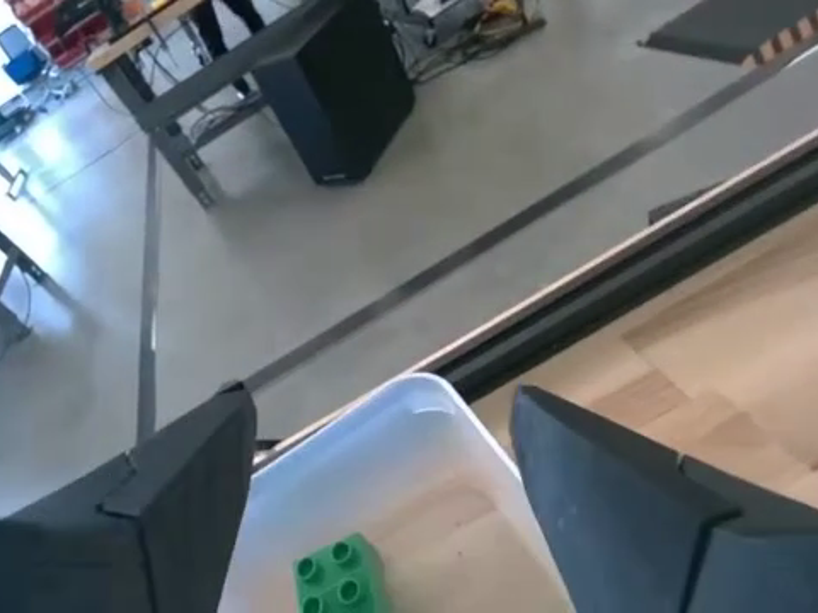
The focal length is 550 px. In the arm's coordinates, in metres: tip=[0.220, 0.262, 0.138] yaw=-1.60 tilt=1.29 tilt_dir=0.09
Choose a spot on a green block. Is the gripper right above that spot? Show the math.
Green block: pixel (339, 576)
Going straight down, the gripper lands: below the image
Offset right in the image ≈ -0.060 m
Offset up in the image ≈ 0.032 m
Image right, in the arm's axes = (cos(yaw), sin(yaw)) = (cos(-1.60), sin(-1.60)) = (-0.029, -1.000)
Image up, in the arm's axes = (-sin(yaw), cos(yaw)) = (1.000, -0.029)
Move = offset right * image right + offset up * image up = -0.060 * (-0.029, -1.000) + 0.032 * (1.000, -0.029) = (0.034, 0.059) m
New position = tip + move = (0.220, 0.262) + (0.034, 0.059) = (0.254, 0.321) m
Length of the move = sqrt(0.034^2 + 0.059^2) = 0.068 m
Lined up (within 0.02 m)? 0.068 >= 0.02, so no
